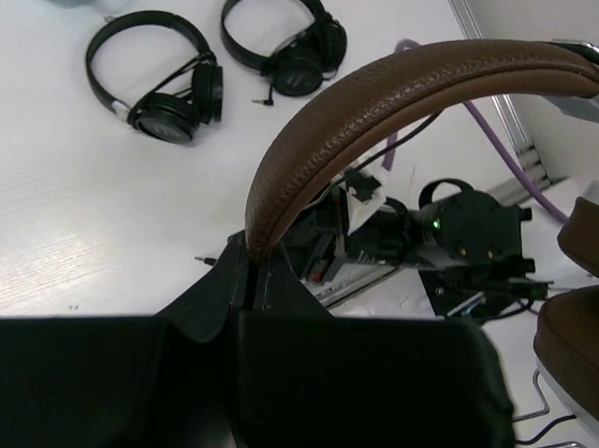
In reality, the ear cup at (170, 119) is 6.1 cm wide.
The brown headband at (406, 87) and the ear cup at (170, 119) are 37.7 cm apart.
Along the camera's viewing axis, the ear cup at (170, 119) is 44.8 cm out.
